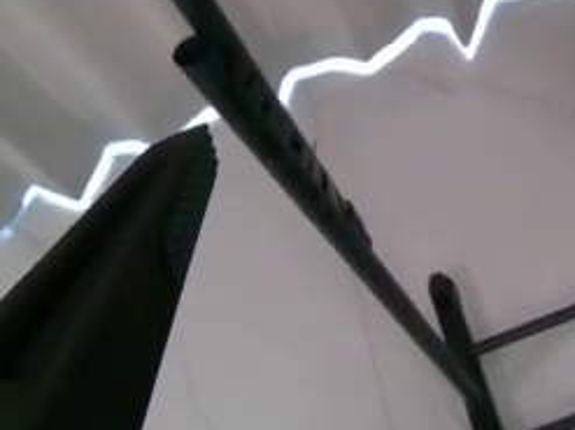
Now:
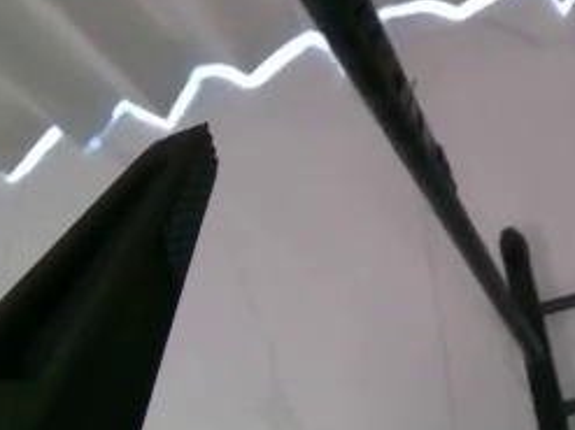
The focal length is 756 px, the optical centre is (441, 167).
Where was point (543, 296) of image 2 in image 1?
[476, 336]
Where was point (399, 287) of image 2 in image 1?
[334, 345]
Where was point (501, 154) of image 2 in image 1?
[423, 201]
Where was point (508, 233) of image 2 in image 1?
[436, 279]
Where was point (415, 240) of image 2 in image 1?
[346, 296]
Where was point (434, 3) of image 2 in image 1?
[342, 61]
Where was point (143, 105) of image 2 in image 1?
[53, 189]
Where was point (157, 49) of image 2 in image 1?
[64, 131]
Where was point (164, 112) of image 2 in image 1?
[75, 194]
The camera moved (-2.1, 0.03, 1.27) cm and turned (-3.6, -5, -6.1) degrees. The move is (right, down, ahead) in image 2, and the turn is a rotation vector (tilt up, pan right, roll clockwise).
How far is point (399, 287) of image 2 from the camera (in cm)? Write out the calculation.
Match in image 1: (334, 345)
Lens distortion: small
Without the rotation = (334, 345) rotated by (3.6, 5, 6.1) degrees = (386, 286)
Disparity in x = 386 - 399 = -13 px
Pixels from centre = 386 - 441 = -55 px
Depth = (focal length · move right - pixels from centre · move ahead) / disparity = (756 · (-2.1) - (-55) · 1.27) / (-13) = (-1587.6 - (-69.85)) / (-13) = -1517.75 / (-13) = 116.8 cm
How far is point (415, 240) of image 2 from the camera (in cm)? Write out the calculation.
Match in image 1: (346, 296)
Lens distortion: small
Without the rotation = (346, 296) rotated by (3.6, 5, 6.1) degrees = (402, 240)
Disparity in x = 402 - 415 = -13 px
Pixels from centre = 402 - 441 = -39 px
Depth = (focal length · move right - pixels from centre · move ahead) / disparity = (756 · (-2.1) - (-39) · 1.27) / (-13) = (-1587.6 - (-49.53)) / (-13) = -1538.07 / (-13) = 118.3 cm
